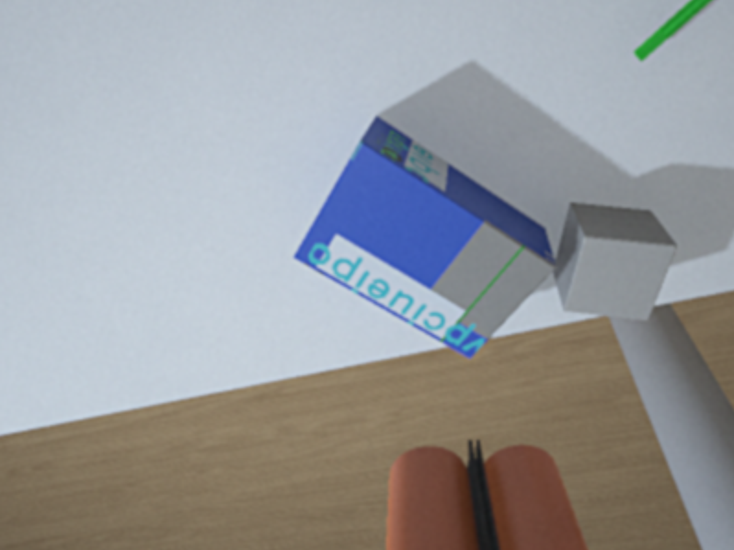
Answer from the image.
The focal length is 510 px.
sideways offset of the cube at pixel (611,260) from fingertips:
right by 0.066 m
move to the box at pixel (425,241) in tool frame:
left by 0.005 m / up by 0.007 m / forward by 0.119 m
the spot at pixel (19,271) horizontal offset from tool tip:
left by 0.216 m
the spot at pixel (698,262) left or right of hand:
right
